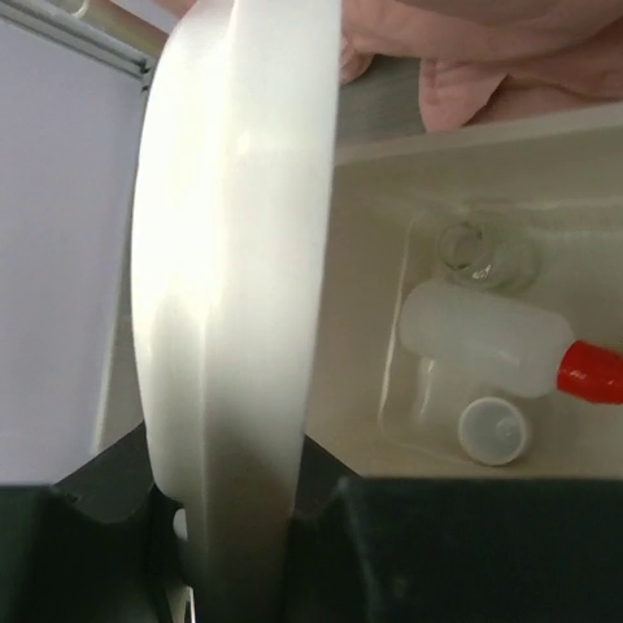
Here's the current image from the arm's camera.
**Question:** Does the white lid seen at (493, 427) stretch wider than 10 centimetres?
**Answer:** No

